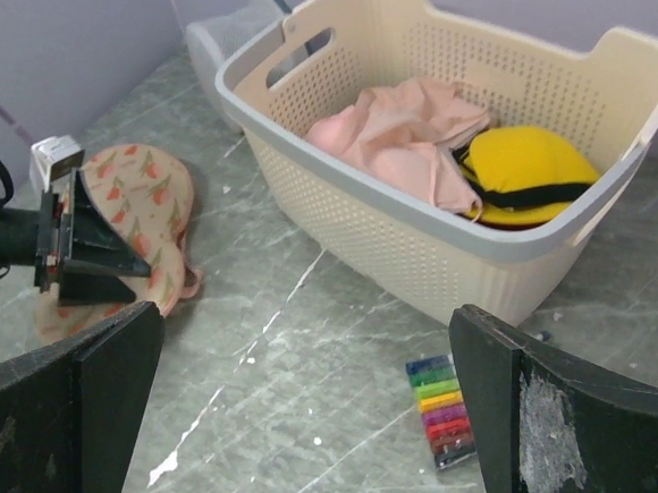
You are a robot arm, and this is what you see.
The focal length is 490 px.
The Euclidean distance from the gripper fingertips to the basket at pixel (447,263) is 27.0 cm.
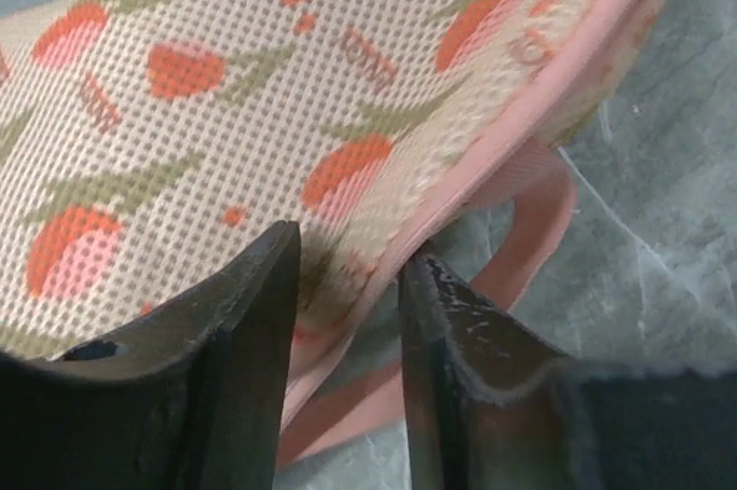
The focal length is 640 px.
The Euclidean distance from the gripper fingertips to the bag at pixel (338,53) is 4.9 cm.
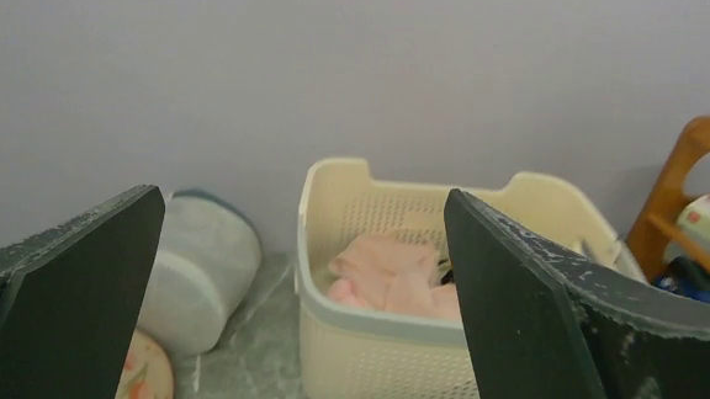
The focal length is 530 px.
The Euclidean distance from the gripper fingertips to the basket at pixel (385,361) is 44.3 cm.
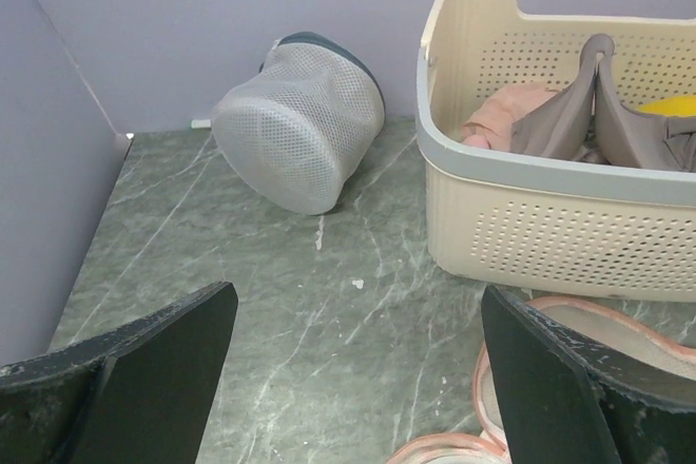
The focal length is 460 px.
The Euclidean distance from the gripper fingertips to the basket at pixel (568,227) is 27.9 cm.
